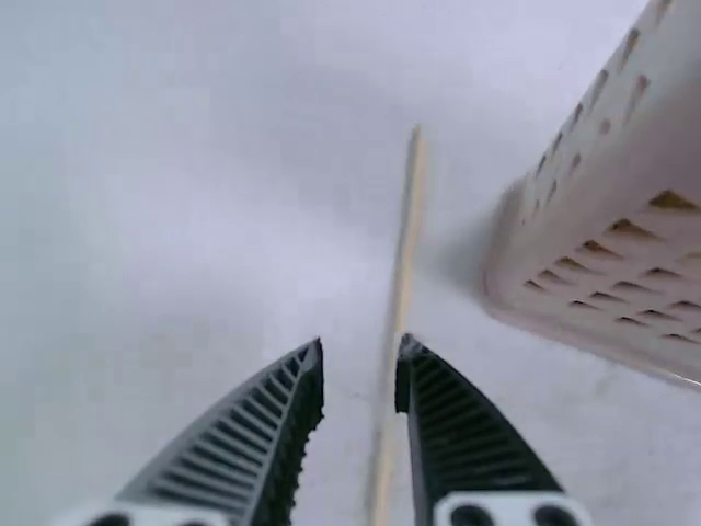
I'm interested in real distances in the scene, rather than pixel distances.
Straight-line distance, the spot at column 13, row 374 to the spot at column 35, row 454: 37 millimetres.
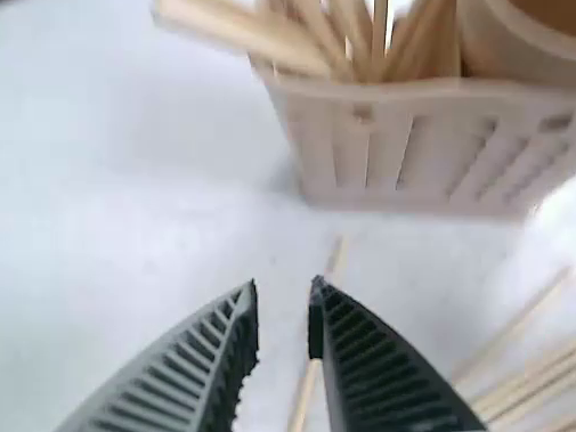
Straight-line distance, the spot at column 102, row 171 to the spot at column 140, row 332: 107 millimetres.
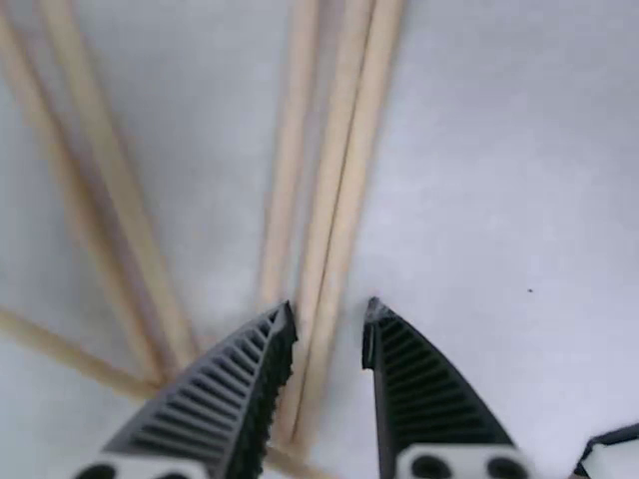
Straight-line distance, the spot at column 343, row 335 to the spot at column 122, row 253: 65 millimetres.
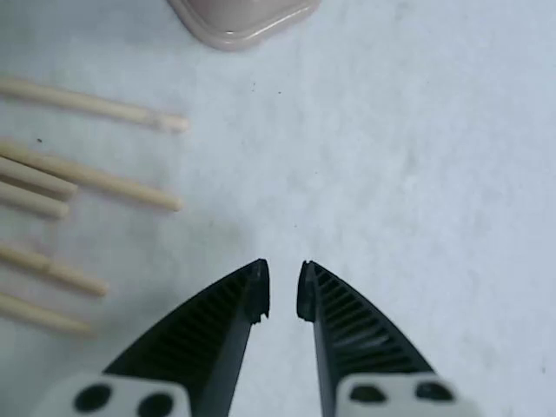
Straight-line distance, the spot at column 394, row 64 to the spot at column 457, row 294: 133 millimetres.
